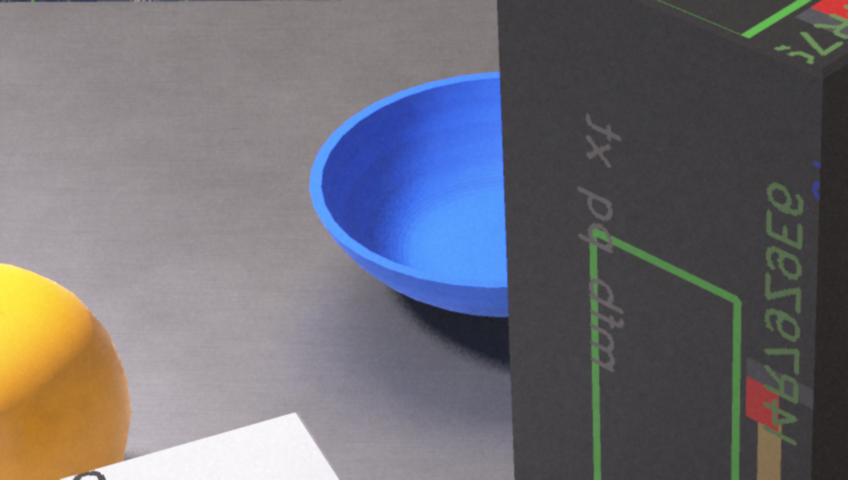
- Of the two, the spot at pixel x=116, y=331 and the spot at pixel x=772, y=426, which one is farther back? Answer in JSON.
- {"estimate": "spot at pixel x=116, y=331"}
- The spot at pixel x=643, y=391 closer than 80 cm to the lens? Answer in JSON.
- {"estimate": true}
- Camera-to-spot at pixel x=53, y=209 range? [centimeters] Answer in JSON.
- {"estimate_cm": 86.6}
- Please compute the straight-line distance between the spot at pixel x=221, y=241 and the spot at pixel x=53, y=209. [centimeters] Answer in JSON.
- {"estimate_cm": 5.1}
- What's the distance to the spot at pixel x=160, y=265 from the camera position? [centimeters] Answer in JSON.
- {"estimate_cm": 84.1}
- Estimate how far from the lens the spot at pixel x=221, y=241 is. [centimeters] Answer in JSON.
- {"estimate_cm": 84.9}
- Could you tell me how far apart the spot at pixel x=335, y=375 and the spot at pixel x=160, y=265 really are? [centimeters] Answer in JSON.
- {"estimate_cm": 7.1}
